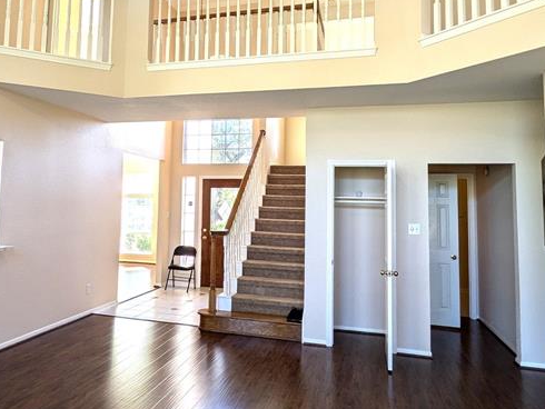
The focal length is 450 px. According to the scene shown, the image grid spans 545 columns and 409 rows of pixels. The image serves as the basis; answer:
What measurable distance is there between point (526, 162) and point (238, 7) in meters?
3.27

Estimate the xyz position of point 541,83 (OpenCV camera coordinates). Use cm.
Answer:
(230, -108, 418)

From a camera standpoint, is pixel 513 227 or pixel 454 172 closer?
pixel 513 227

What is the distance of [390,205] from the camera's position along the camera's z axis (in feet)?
15.0

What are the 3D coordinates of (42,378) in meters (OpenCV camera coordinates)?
(-1.98, 1.47, 3.78)

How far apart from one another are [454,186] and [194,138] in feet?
16.4

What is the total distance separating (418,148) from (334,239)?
139cm

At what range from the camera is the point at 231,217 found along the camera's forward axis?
18.5 ft

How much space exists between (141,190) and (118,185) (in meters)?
3.55

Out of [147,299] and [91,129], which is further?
[147,299]

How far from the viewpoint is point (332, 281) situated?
5.07 metres

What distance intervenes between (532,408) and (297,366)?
1845 mm

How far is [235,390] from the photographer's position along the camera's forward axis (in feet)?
12.6

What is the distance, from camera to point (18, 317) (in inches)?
180

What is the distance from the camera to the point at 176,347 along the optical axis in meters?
4.85

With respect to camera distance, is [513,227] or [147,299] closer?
[513,227]

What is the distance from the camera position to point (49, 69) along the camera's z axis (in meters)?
4.04

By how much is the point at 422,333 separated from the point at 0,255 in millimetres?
4365

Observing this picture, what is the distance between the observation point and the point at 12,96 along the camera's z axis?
4.22m

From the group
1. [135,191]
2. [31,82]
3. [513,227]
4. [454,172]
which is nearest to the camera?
[31,82]

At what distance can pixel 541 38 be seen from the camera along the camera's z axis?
3130 millimetres

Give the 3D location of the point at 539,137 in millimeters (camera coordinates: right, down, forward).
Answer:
(2599, -701, 4802)

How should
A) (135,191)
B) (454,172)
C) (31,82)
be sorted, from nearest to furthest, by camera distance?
1. (31,82)
2. (454,172)
3. (135,191)
